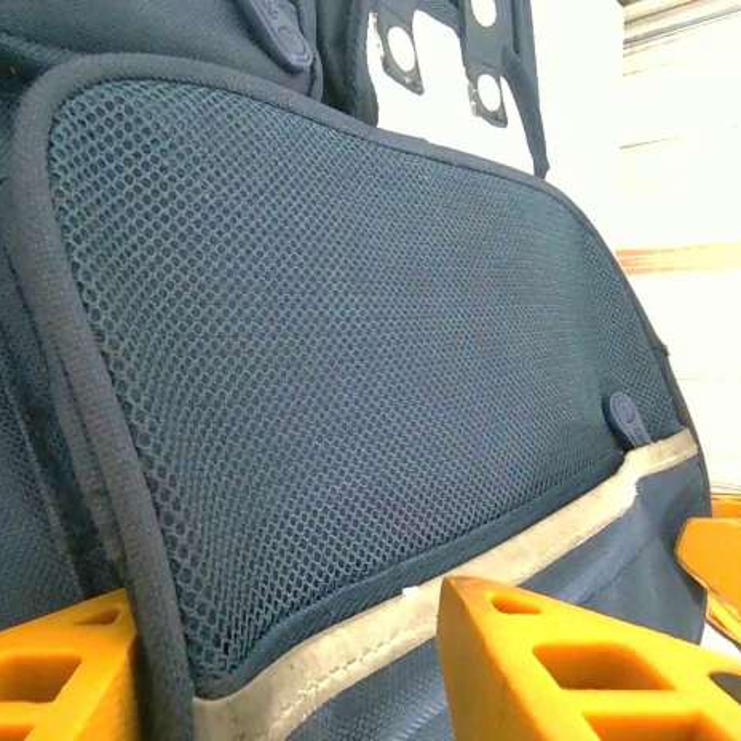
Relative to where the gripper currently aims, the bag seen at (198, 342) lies 1.6cm to the left and 3.6cm up.
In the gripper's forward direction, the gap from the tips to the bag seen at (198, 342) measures 1.7cm.
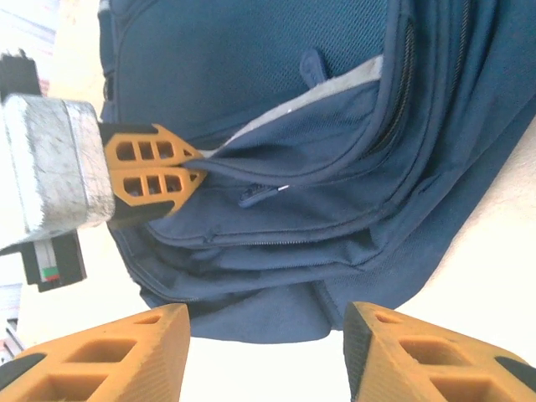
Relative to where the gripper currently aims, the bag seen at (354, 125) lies 4.0cm to the right and 3.4cm up.
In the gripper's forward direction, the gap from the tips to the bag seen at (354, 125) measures 8.5cm.
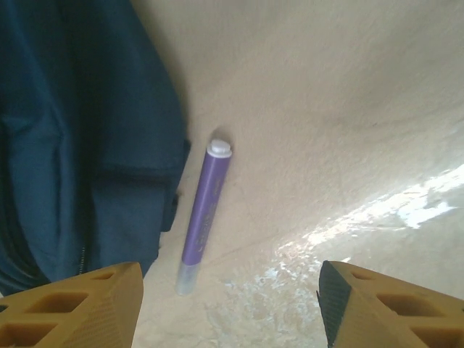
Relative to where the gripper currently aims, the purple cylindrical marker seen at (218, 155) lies 0.9cm to the left and 0.7cm up.
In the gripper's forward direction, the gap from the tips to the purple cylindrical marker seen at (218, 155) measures 8.4cm.
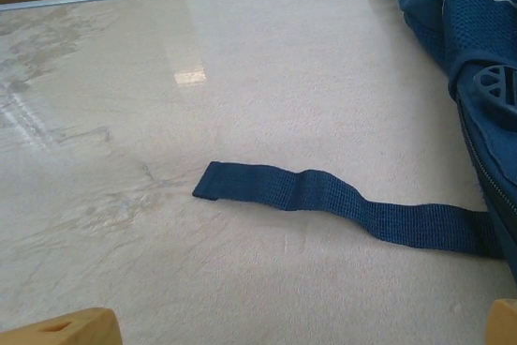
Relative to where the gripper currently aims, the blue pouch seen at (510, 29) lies 12.0cm to the right and 6.2cm up.
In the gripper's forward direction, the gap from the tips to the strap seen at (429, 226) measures 8.2cm.
